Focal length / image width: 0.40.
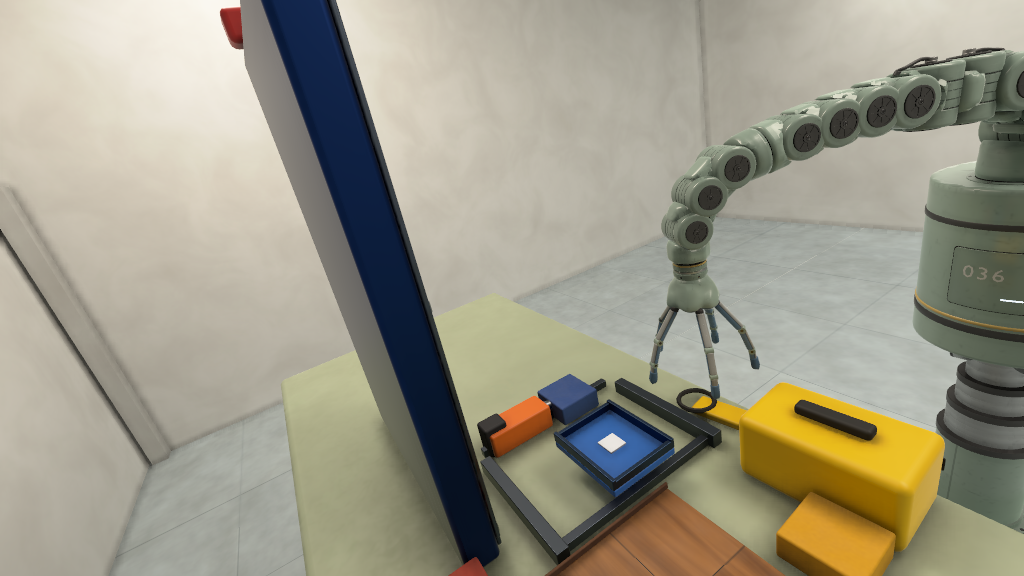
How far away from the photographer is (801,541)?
573 mm

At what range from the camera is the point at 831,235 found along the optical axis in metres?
3.503

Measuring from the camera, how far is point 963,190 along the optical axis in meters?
0.793

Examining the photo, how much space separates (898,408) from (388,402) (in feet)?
6.667

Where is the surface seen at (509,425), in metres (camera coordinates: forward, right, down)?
(0.904, -0.005, 0.287)

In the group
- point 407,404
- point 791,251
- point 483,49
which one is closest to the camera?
point 407,404

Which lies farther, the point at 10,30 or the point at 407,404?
the point at 10,30

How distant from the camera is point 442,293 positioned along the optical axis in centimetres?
329.4

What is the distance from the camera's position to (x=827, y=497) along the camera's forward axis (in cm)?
62.0

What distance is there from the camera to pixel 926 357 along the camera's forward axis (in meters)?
1.973

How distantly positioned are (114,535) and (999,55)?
321.9cm

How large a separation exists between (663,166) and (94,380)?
175.67 inches

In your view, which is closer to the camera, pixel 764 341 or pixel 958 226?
pixel 958 226

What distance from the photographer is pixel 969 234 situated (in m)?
0.801

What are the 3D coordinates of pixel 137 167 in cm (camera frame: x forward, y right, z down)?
(227.6, -196.5, -63.2)

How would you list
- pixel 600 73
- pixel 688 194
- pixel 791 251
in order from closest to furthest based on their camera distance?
1. pixel 688 194
2. pixel 791 251
3. pixel 600 73

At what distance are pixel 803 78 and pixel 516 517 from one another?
13.664 ft

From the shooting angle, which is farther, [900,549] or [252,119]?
[252,119]

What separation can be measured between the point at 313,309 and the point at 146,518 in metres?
1.316

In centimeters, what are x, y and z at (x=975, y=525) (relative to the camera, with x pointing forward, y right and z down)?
(58.8, 62.8, 32.2)

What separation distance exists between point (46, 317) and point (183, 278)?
1.877ft

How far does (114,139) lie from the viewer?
2.210m

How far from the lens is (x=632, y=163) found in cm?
398.1
